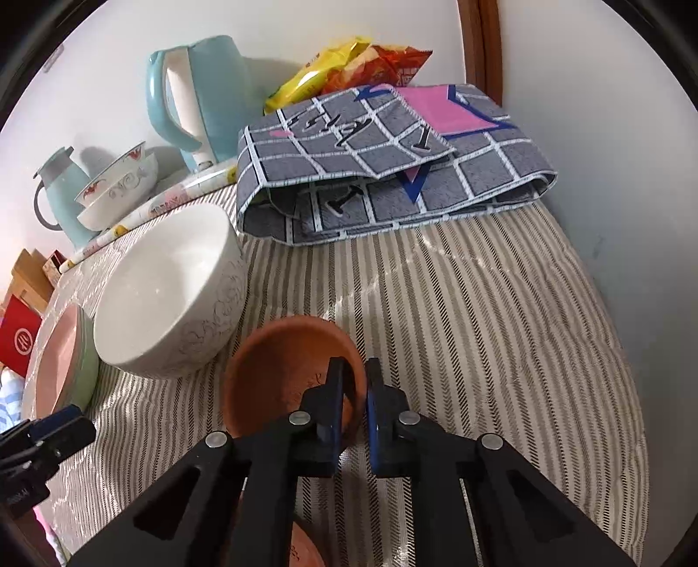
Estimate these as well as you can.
### Estimate depth: pixel column 470, row 316. Answer in cm. A rough figure will do. Just the number.
14

### Of the two, pixel column 560, row 149 and pixel column 405, row 389, which is closest to the camera?
pixel column 405, row 389

### Which one is farther, camera-wise: pixel column 485, row 208 or pixel column 449, row 283?
pixel column 485, row 208

### What distance is pixel column 449, row 397 from the camera at (cm)? A rough figure will do. Just the number.
12

